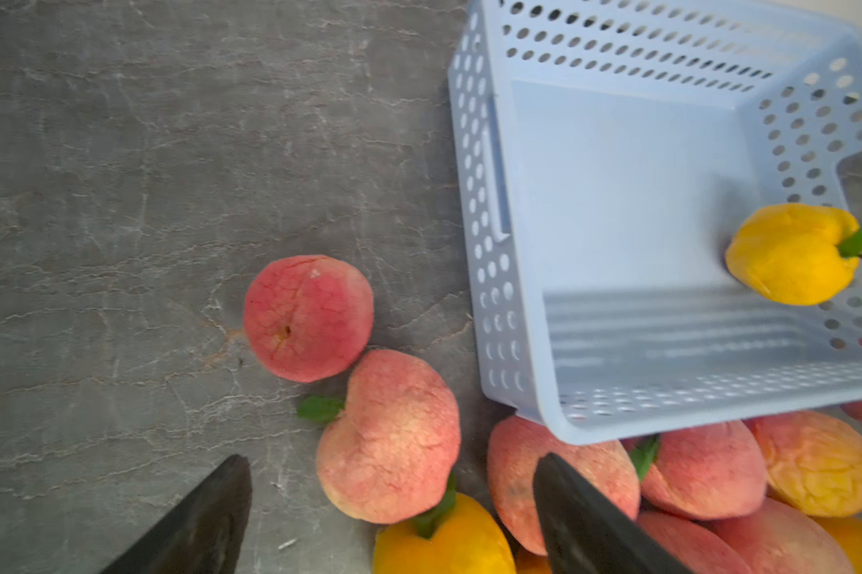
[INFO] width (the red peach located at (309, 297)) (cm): 6.3
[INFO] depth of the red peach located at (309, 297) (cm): 15.3
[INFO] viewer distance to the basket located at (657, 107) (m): 0.304
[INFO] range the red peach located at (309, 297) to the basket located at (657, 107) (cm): 35.4
